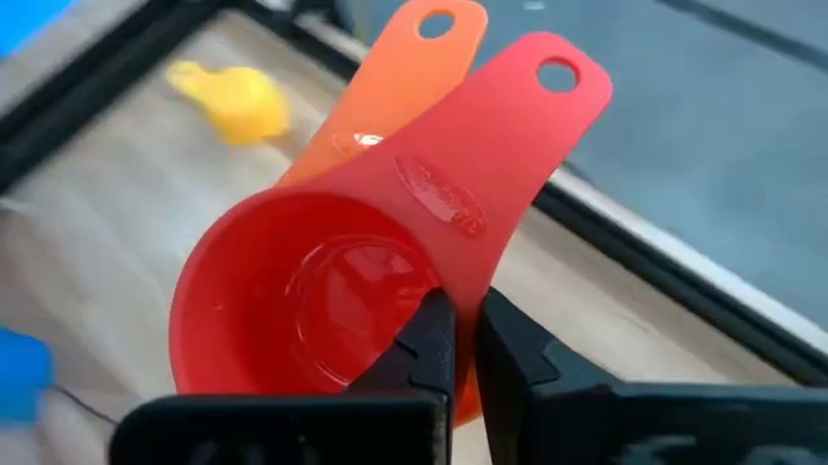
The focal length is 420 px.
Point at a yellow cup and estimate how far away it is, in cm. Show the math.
Pixel: (242, 102)
Endpoints: (208, 118), (257, 71)
Size in the image = √((257 - 208)² + (118 - 71)²) = 68 px
True size ≈ 6.3 cm
Depth = focal length × true size / size in the image = 420 × 6.3 / 68 = 38.9 cm
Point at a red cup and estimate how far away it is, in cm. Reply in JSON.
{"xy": [315, 266], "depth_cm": 13.4}
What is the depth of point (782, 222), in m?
1.15
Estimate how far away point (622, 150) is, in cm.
128.4
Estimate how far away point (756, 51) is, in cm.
136.6
